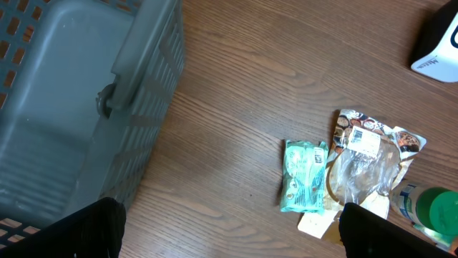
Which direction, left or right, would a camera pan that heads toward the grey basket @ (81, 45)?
left
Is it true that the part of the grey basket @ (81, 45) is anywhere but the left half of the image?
no
